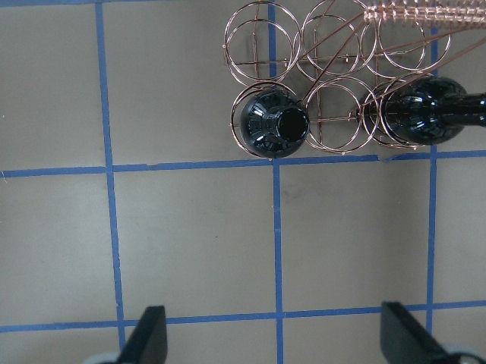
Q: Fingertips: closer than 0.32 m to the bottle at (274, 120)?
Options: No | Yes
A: Yes
